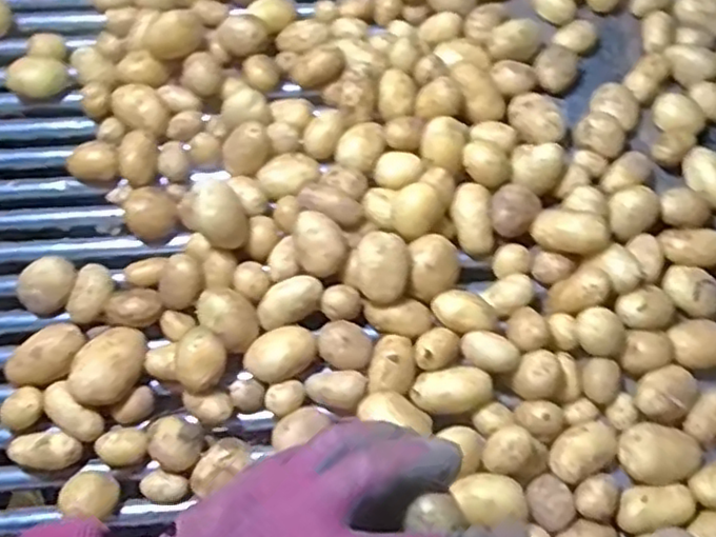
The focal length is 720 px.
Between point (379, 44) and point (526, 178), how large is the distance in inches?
7.66

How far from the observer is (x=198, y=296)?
561 mm

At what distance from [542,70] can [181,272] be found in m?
0.368

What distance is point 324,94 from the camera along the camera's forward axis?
655 mm

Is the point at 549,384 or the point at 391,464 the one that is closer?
the point at 391,464

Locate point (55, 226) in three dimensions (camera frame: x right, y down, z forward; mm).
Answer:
(-258, -35, 620)

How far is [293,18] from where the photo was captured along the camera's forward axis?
0.689 metres

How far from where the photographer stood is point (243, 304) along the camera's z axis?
0.556m

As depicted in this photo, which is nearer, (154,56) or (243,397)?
(243,397)

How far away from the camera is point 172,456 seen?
1.710ft

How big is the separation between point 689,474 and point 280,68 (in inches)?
18.83

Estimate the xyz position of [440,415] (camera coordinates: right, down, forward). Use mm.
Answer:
(63, 113, 549)

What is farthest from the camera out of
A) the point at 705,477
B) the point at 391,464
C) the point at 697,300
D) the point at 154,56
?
the point at 154,56

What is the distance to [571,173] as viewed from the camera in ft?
1.984

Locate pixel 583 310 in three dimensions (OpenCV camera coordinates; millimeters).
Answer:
(172, 32, 543)

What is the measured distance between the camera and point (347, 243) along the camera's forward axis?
0.585 m

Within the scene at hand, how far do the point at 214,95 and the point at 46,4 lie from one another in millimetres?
212

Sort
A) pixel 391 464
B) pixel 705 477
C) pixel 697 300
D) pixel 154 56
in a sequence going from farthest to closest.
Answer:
pixel 154 56 > pixel 697 300 > pixel 705 477 > pixel 391 464

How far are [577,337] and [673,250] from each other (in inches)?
4.80

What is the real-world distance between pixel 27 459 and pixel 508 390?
35.8cm

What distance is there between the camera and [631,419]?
0.531 metres

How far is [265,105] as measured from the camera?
620mm
